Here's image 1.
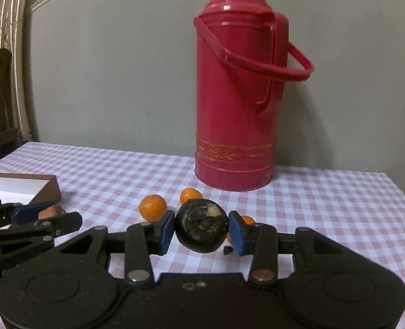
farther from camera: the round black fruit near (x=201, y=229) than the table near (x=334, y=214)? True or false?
False.
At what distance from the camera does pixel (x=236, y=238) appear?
Approximately 0.103 m.
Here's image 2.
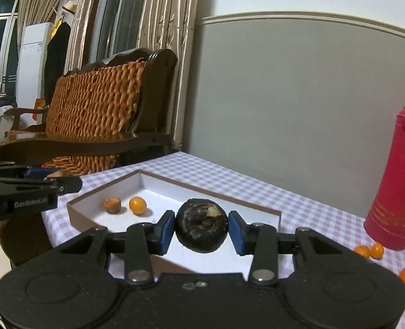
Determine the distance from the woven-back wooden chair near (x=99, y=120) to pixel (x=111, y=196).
Approximately 0.595 m.
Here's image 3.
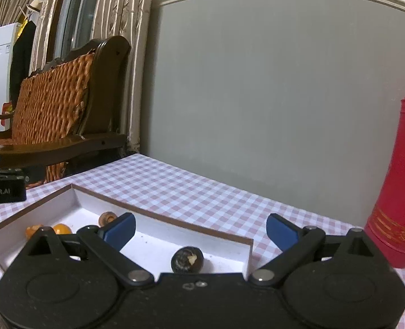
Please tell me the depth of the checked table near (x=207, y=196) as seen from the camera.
Approximately 0.458 m.
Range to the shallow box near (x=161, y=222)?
Approximately 0.293 m.
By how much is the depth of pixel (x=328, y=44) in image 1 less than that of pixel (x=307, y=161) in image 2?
0.235 m.
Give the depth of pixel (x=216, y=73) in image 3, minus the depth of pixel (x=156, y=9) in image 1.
0.137 m.
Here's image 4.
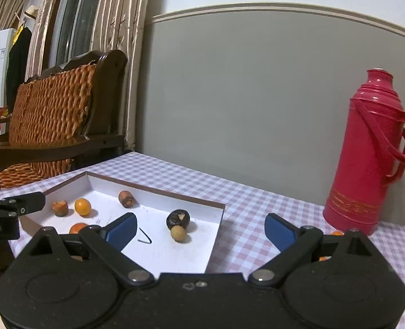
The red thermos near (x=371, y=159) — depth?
Approximately 0.321 m.
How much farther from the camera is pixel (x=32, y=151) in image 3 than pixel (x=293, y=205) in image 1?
0.084 m.
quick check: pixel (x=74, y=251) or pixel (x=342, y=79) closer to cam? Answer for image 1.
Pixel (x=74, y=251).
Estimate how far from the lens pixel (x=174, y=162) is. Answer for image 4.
Approximately 0.772 m.
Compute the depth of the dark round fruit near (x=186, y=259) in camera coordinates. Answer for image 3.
Approximately 0.238 m.
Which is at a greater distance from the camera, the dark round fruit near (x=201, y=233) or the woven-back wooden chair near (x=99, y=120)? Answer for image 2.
The woven-back wooden chair.
